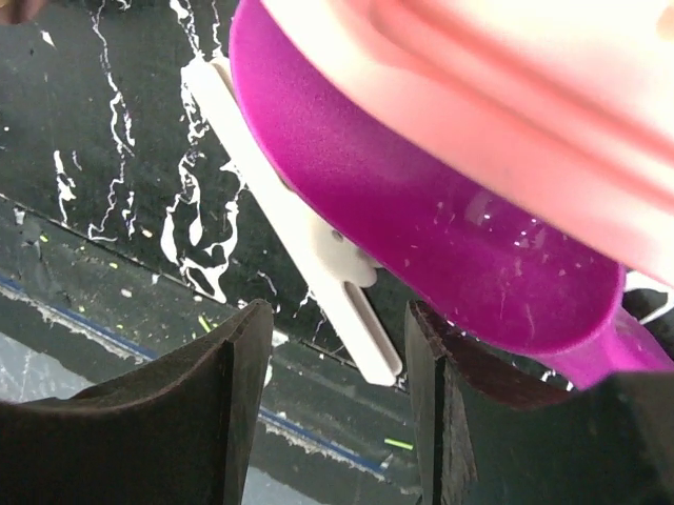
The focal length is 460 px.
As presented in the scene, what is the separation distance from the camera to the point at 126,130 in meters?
0.20

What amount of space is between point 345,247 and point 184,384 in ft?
0.34

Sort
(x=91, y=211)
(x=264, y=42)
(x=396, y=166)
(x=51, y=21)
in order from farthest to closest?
(x=91, y=211), (x=51, y=21), (x=396, y=166), (x=264, y=42)

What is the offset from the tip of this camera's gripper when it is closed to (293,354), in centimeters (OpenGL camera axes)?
(-2.2, -3.2, -8.3)

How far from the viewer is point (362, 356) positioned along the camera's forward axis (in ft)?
0.67

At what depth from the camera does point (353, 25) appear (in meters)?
0.07

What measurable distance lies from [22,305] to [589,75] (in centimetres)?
35.1

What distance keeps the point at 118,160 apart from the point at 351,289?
12.3cm

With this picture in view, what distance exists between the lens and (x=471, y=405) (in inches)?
2.59

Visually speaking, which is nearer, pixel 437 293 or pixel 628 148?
pixel 628 148

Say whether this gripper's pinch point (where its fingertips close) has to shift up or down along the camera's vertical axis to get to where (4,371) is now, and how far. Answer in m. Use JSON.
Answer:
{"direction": "down", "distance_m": 0.075}

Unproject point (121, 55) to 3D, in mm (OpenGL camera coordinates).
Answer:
(-86, 79, -187)

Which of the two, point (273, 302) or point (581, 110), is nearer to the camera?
point (581, 110)

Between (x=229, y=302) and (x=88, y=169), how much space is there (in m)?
0.09

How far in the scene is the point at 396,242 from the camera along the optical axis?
0.14 metres

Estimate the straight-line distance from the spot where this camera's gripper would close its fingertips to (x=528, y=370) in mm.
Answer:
88

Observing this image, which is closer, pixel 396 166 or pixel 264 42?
pixel 264 42

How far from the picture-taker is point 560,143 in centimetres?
5.9

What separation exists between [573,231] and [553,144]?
1.6cm

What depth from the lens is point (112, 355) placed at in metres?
0.29

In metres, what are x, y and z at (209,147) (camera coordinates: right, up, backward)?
(-0.052, 0.043, -0.191)

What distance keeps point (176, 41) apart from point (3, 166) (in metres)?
0.14

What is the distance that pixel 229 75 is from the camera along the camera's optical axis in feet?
0.55

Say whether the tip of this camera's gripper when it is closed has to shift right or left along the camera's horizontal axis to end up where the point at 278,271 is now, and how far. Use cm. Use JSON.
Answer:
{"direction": "left", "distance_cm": 2.6}

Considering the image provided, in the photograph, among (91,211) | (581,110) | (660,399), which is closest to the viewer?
(660,399)

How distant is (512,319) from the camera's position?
0.13 meters

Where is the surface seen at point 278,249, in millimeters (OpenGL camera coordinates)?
(-25, 1, -202)
